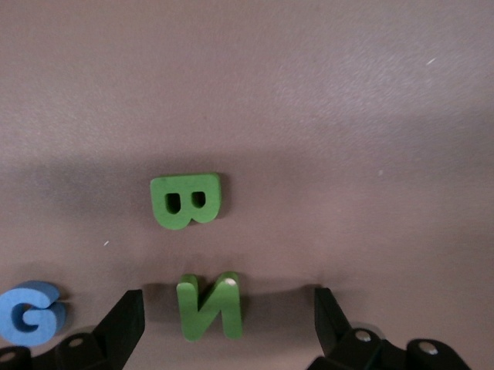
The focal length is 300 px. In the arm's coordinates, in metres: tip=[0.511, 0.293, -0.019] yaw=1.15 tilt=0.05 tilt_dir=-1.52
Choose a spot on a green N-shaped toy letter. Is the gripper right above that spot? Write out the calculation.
Green N-shaped toy letter: at (197, 315)
Going straight down, the gripper lands at: (229, 294)
Gap right in the image ≈ -0.012 m
Gap up in the image ≈ 0.001 m
Image right, in the arm's axes = (cos(yaw), sin(yaw)) = (cos(1.15), sin(1.15)) = (0.408, 0.913)
Image up, in the arm's axes = (-sin(yaw), cos(yaw)) = (-0.913, 0.408)
Move = gap right · image right + gap up · image up = -0.012 · (0.408, 0.913) + 0.001 · (-0.913, 0.408) = (-0.006, -0.011) m
Goal = tip + move = (0.511, 0.293) + (-0.006, -0.011) = (0.505, 0.282) m
Length of the move = √((-0.006)² + (-0.011)²) = 0.013 m
Lined up (within 0.02 m)? 0.013 < 0.02, so yes
